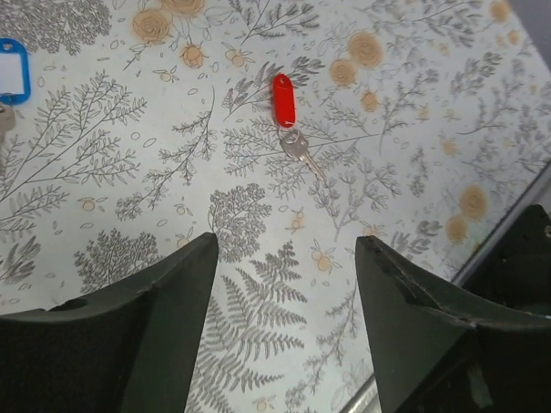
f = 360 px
Please say if the cloth @ (142, 148) is on the left or right of the tool.
left
How far would my fingertips travel in a straight line to get to the red tag @ (284, 102)? Measure in inches. Just the number.
7.7
Please check if the fingers are aligned to the metal key @ (294, 143) within 2 inches.
No
In the direction the gripper is pointing, how far off is the metal key @ (294, 143)? Measure in inches. Just the number.
6.4
